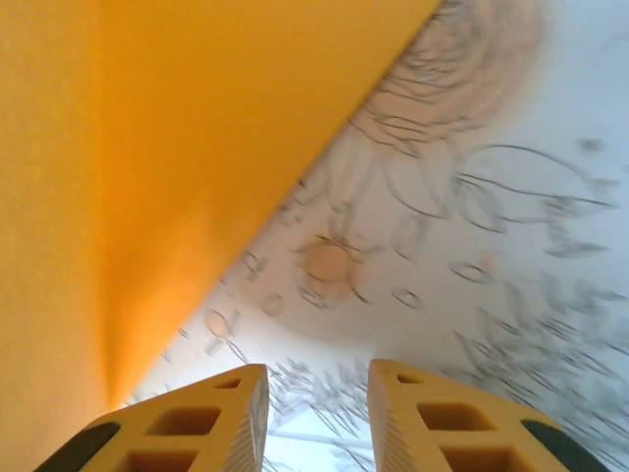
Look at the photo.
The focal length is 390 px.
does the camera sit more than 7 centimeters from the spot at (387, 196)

Yep.

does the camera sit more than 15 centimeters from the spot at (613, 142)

Nope.

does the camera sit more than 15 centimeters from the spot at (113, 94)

Nope.

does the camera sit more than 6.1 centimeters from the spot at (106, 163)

Yep.

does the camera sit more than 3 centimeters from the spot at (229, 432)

Yep.

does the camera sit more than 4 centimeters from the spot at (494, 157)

Yep.

